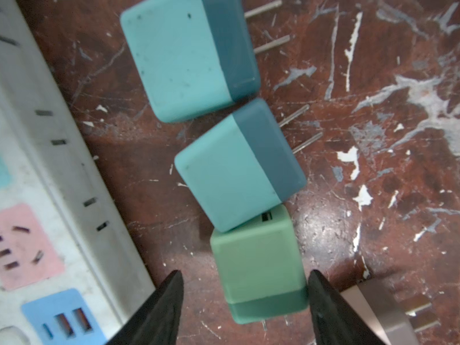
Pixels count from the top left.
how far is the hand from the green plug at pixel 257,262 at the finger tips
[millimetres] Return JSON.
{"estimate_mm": 12}

